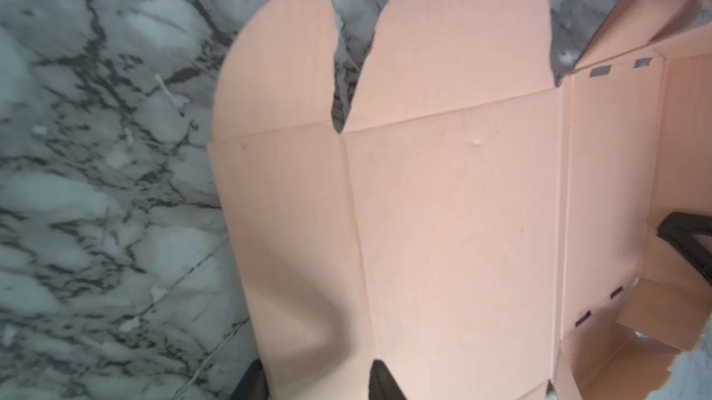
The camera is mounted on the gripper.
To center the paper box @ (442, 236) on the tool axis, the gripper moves 5.1 cm to the right and 2.7 cm up.
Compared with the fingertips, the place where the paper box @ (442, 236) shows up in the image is higher.
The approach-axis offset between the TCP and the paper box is 3.7 cm.
